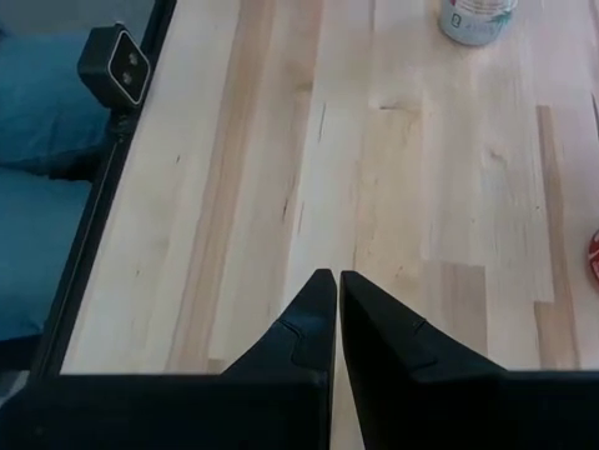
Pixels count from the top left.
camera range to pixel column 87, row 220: 31cm
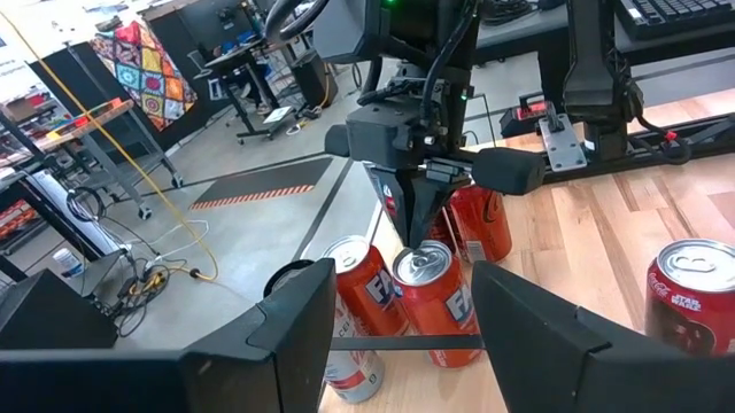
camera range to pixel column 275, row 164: 356cm
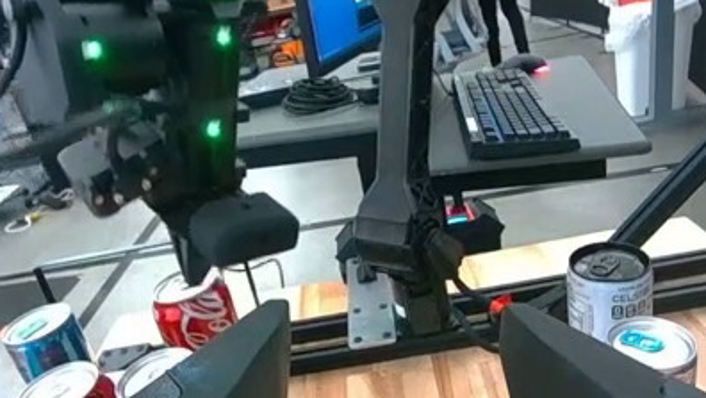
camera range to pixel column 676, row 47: 321cm
